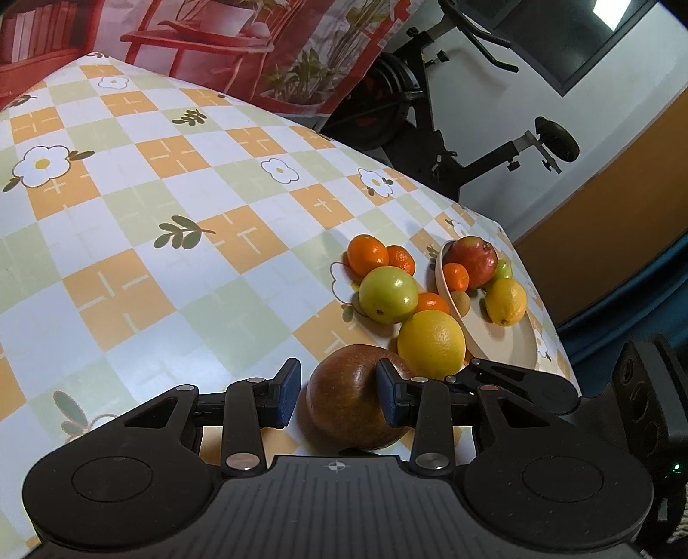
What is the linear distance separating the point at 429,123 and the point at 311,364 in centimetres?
125.3

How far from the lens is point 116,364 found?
141 mm

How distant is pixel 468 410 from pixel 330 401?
75mm

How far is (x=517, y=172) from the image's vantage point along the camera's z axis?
4.163 ft

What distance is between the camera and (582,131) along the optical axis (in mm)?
991

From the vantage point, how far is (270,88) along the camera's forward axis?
873mm

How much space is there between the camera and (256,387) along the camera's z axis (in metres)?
0.105

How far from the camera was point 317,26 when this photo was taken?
73.2 cm

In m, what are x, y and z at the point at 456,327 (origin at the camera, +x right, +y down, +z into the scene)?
(0.093, 0.029, 0.239)

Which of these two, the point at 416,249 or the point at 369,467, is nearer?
the point at 369,467

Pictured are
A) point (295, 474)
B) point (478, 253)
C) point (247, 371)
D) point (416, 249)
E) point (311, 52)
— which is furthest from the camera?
point (311, 52)

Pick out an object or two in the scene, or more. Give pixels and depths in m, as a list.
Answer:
- red apple (471,262): 0.350 m
- lemon (506,301): 0.345 m
- exercise bike (425,109): 1.134 m

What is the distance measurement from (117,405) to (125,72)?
40.7cm

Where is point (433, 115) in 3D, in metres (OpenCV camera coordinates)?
(0.472, -0.864, 1.365)

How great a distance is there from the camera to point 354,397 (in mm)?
149

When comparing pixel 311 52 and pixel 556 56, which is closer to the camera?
pixel 311 52

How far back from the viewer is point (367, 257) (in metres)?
0.272

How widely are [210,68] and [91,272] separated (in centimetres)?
76.2
